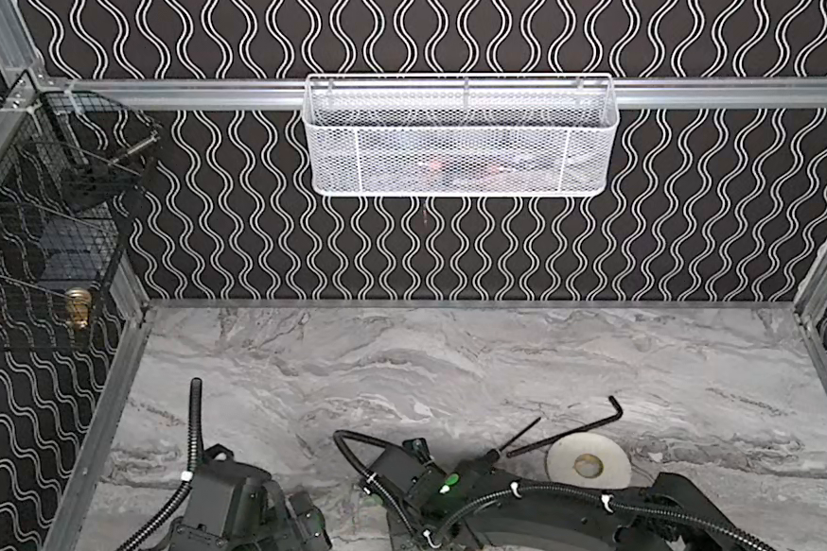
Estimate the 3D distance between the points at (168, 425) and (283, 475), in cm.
20.0
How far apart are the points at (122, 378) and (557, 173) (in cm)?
75.3
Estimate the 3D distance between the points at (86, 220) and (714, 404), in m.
0.945
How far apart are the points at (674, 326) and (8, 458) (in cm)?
101.7
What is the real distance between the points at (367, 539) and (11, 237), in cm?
61.5
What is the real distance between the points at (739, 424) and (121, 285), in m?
1.029
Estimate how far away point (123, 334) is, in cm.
125.2
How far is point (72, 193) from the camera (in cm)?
93.7
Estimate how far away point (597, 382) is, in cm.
112.2
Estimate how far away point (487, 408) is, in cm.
108.9
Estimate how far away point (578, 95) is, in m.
0.925
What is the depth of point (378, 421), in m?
1.069
